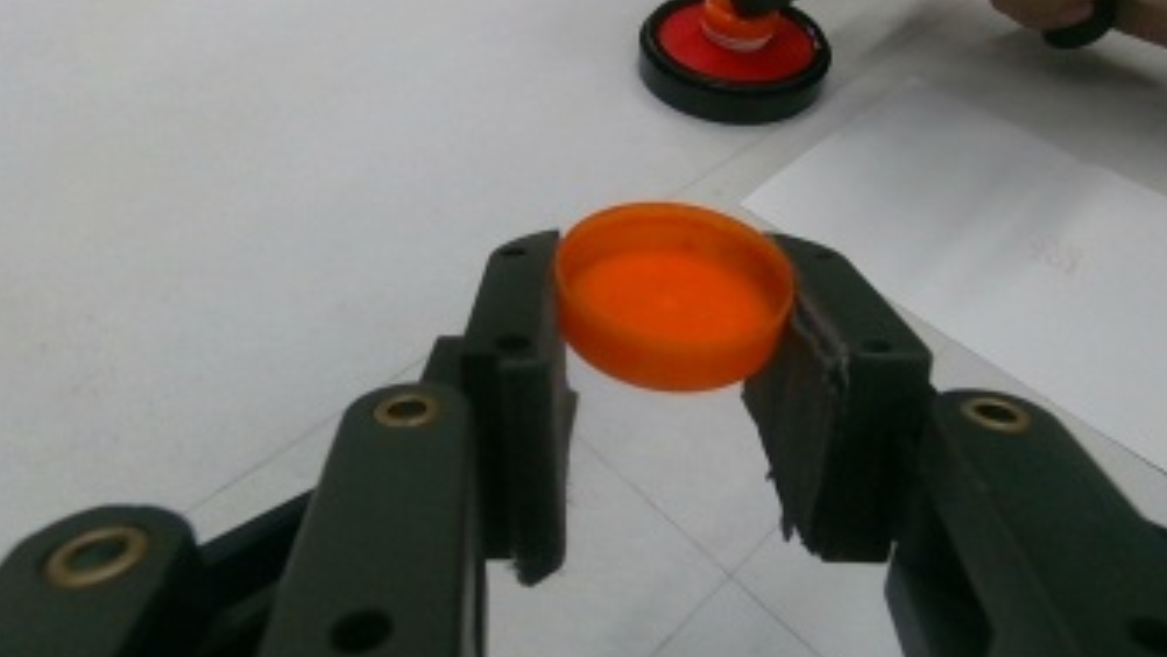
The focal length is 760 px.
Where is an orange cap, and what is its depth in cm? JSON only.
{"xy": [676, 295], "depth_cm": 10.7}
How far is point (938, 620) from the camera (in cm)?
7.7
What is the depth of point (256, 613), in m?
0.068
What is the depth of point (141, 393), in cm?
18.4
